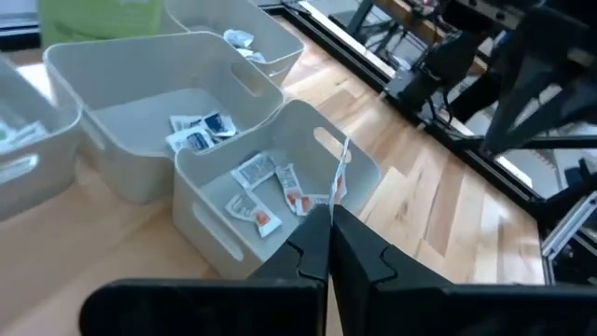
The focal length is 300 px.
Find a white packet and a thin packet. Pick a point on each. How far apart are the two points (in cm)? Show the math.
White packet: at (256, 171), depth: about 35.9 cm
Thin packet: at (191, 138), depth: about 33.7 cm
Difference across the image: about 7.8 cm
Depth difference = 35.9 - 33.7 = 2.2 cm
Straight-line distance = sqrt(difference across the image^2 + depth difference^2) = sqrt(7.8^2 + 2.2^2) = 8.1 cm
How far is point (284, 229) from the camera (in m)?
0.331
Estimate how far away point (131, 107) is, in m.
0.344
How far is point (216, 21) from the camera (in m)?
0.519
